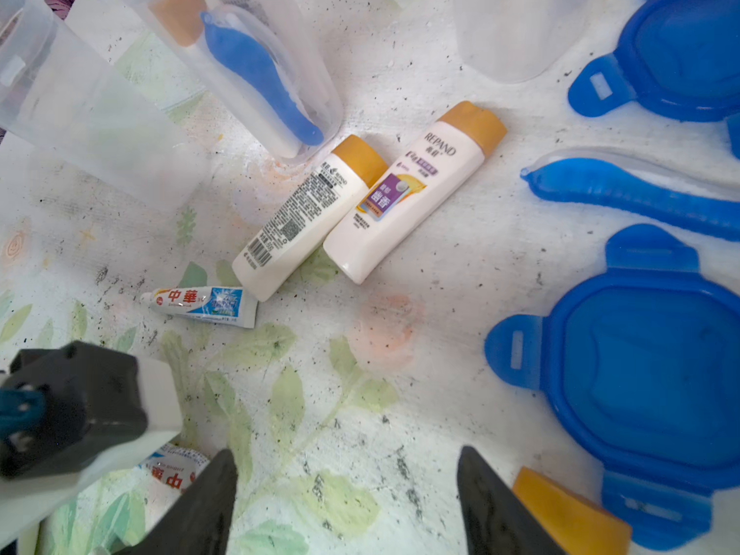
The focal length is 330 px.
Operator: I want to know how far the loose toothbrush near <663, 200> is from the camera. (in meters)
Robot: 0.156m.
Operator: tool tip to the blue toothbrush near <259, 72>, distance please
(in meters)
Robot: 0.191m.
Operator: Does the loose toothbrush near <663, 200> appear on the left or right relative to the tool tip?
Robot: Right.
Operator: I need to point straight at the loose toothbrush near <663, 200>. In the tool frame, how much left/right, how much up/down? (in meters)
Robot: Right by 0.149m, up by 0.047m.
